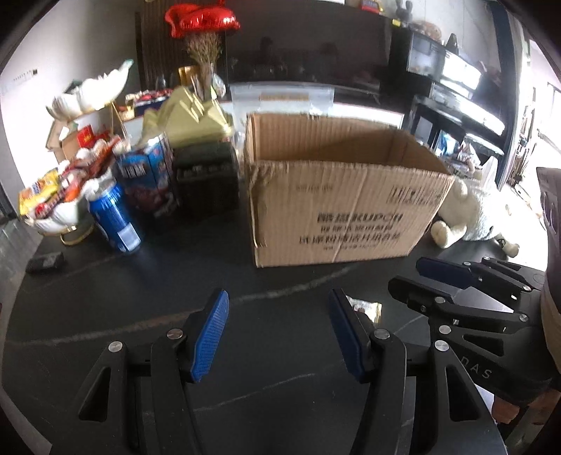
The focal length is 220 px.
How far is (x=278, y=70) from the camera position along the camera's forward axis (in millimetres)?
1161

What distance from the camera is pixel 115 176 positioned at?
259mm

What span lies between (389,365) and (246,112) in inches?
17.11

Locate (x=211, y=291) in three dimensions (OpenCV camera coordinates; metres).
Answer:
(-0.081, 0.065, 0.250)

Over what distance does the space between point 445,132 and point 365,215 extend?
1788mm

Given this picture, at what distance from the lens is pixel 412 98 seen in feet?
3.391

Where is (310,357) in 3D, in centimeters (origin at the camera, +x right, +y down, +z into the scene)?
(3.4, 12.6, 20.0)

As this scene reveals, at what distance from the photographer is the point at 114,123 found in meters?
0.344

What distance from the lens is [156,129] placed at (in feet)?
1.076

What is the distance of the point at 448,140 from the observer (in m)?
0.406

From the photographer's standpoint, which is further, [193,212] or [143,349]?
[193,212]

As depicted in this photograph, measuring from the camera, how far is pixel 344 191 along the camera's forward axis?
18.6cm

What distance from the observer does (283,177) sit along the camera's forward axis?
0.171 meters

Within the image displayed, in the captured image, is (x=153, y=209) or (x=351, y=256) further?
(x=153, y=209)

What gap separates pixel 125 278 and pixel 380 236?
13.86 inches

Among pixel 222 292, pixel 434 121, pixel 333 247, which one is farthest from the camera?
pixel 434 121

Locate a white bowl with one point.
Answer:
(58, 218)

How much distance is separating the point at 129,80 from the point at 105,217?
97.70 inches
